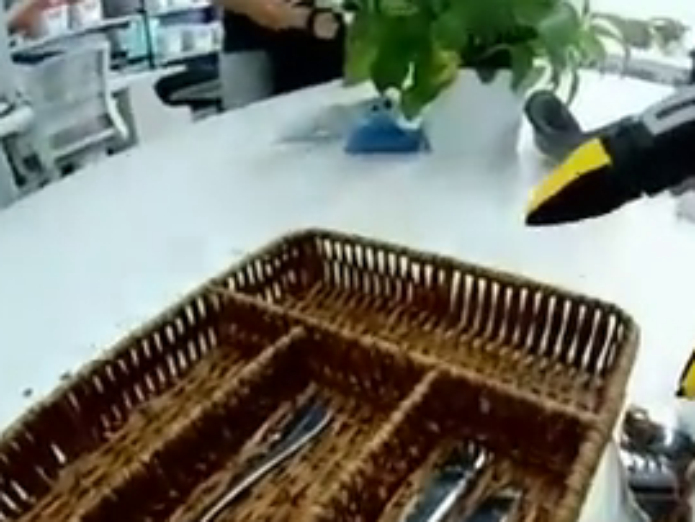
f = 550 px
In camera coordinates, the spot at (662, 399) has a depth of 11.1in.
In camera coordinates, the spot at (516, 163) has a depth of 27.1in.
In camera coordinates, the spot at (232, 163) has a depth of 30.8in.
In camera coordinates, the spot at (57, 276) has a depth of 20.3in.
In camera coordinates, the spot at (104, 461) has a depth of 10.6in.
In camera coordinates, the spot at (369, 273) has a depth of 15.2in.
